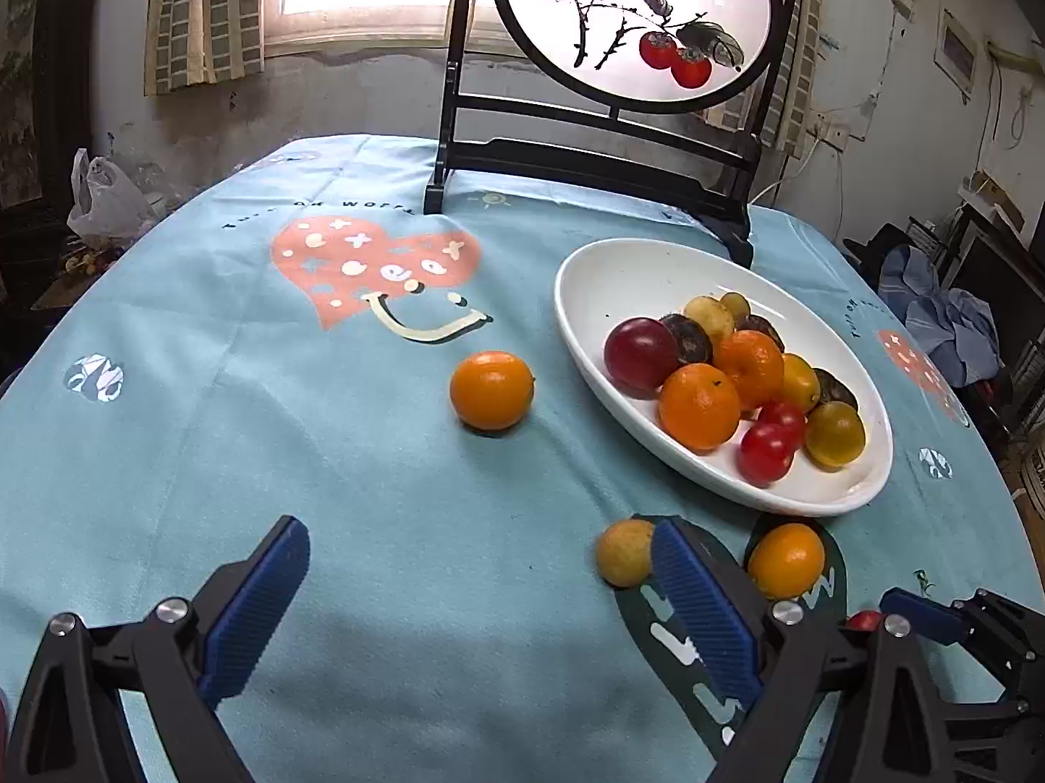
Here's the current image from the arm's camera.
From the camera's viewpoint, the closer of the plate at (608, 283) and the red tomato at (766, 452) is the red tomato.
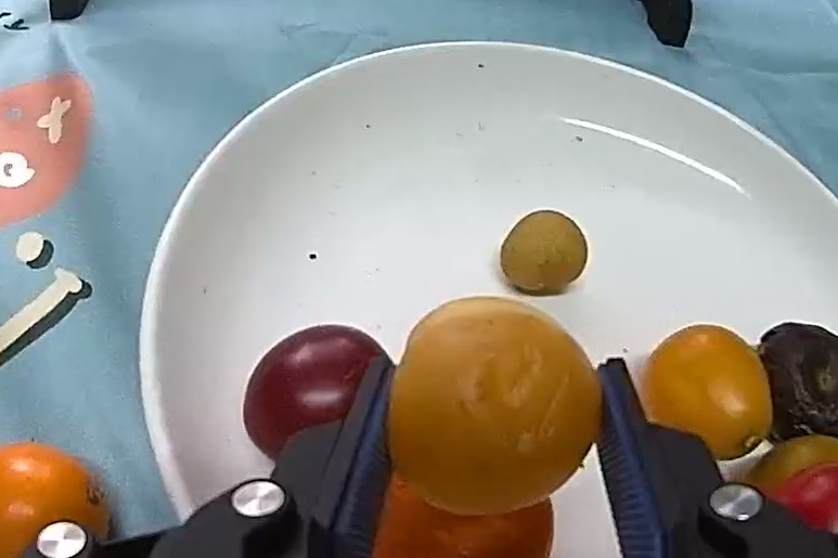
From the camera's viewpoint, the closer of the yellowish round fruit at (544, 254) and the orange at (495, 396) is the orange.
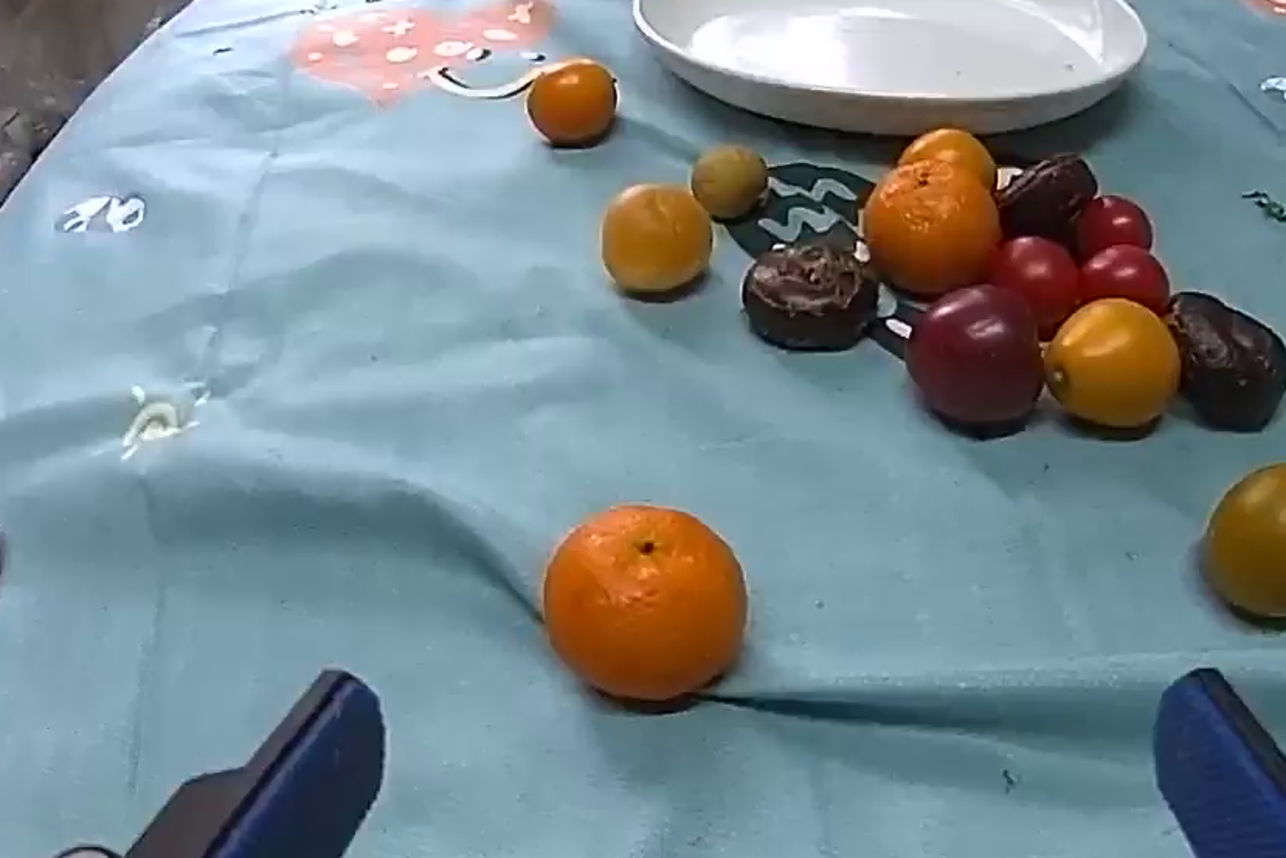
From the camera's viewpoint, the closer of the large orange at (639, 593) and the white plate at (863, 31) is the large orange.
